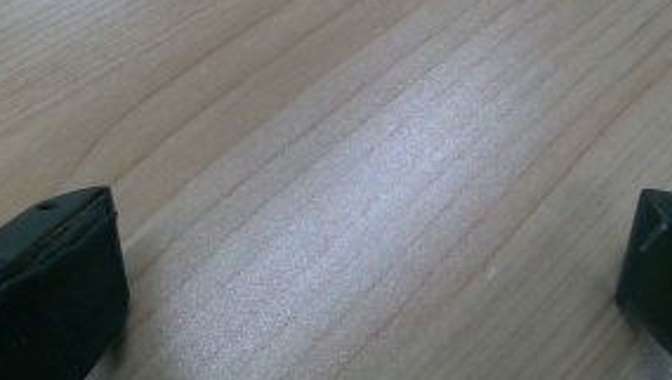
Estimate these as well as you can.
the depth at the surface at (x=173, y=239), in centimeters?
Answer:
About 10.2 cm
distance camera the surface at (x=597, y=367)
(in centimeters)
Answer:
About 9.2 cm
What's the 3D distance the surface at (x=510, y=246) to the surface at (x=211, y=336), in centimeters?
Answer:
About 6.1 cm
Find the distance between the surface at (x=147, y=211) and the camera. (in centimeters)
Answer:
About 10.4 cm
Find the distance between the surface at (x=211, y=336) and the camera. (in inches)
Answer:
About 3.7 in
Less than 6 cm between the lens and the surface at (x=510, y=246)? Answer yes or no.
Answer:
No
